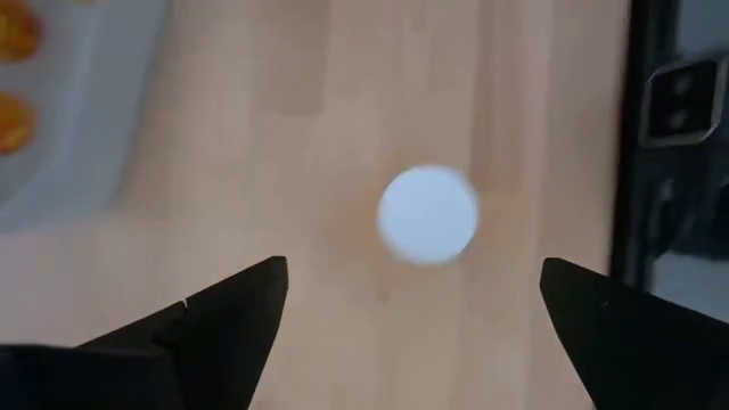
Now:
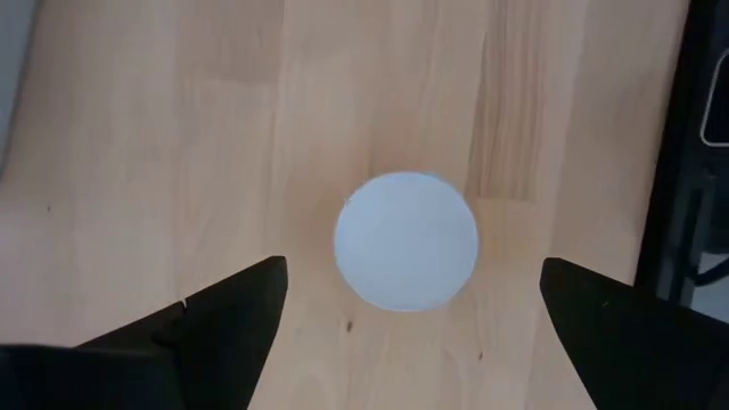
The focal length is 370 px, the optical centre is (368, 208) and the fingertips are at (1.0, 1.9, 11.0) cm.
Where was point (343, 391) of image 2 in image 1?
[381, 350]
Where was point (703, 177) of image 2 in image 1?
[651, 174]
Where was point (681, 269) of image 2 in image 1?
[643, 248]
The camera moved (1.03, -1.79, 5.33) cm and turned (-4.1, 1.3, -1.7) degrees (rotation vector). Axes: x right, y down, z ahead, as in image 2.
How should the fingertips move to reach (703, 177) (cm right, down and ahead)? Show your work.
Match in image 1: (651, 174)
Lens distortion: small
Without the rotation = (651, 174) rotated by (4.1, -1.3, 1.7) degrees = (641, 156)
Parallax in x = 641 - 703 = -62 px
Pixels from centre = 641 - 368 = 273 px
Depth = (focal length * move right - pixels from centre * move ahead) / parallax = (370 * 1.03 - 273 * 5.33) / (-62) = (381.1 - 1455.09) / (-62) = -1073.99 / (-62) = 17.3 cm
Right of the camera: about 15.9 cm
Down from the camera: about -1.5 cm
From the fingertips = (right, down, depth) - fingertips = (15.9, -1.5, 17.3) - (1.0, 1.9, 11.0) = (14.9, -3.4, 6.3) cm
Would closing now pinch that exact spot? no
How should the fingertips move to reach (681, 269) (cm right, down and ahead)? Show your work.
Match in image 1: (643, 248)
Lens distortion: small
Without the rotation = (643, 248) rotated by (4.1, -1.3, 1.7) degrees = (628, 229)
Parallax in x = 628 - 681 = -53 px
Pixels from centre = 628 - 368 = 260 px
Depth = (focal length * move right - pixels from centre * move ahead) / parallax = (370 * 1.03 - 260 * 5.33) / (-53) = (381.1 - 1385.8) / (-53) = -1004.7 / (-53) = 19.0 cm
Right of the camera: about 16.3 cm
Down from the camera: about 3.2 cm
From the fingertips = (right, down, depth) - fingertips = (16.3, 3.2, 19.0) - (1.0, 1.9, 11.0) = (15.3, 1.3, 8.0) cm
Would closing now pinch that exact spot? no
